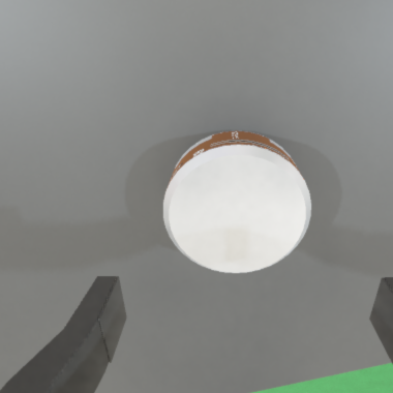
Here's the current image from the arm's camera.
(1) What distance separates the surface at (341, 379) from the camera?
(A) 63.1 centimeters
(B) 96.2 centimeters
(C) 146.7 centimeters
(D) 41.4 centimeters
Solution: C
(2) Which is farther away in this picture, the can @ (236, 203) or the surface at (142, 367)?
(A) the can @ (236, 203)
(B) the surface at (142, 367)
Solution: B
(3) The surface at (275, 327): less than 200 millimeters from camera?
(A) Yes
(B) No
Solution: B
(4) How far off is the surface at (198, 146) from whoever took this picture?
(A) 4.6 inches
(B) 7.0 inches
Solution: B
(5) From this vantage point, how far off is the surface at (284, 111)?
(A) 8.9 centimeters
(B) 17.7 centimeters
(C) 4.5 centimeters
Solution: B
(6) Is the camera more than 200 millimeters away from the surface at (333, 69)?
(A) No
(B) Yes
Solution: A
